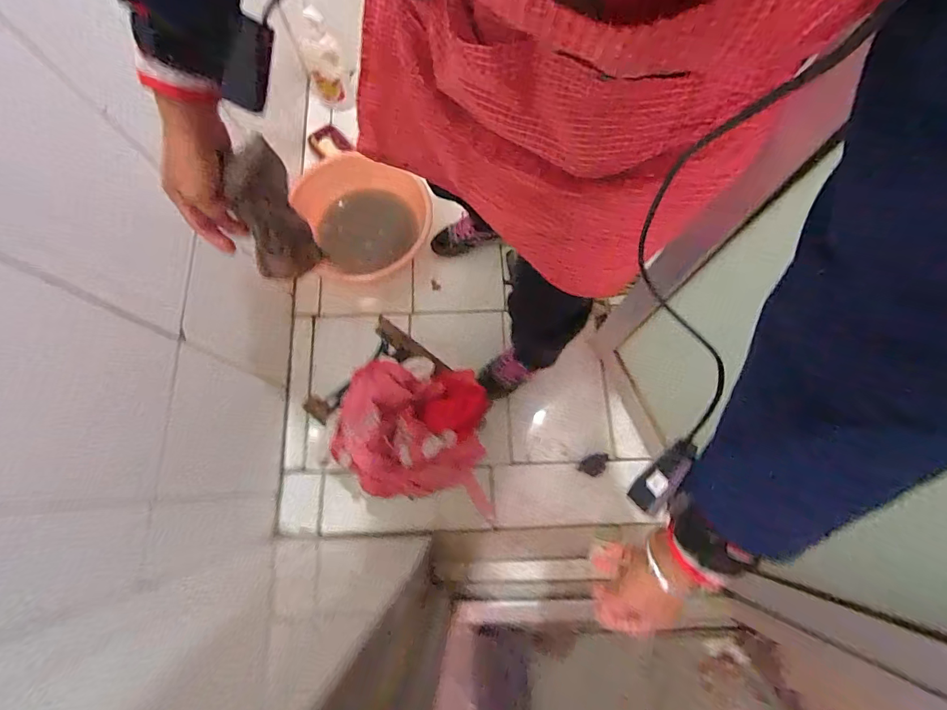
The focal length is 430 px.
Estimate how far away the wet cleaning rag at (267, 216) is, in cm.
48.6
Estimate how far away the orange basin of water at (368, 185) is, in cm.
114.4
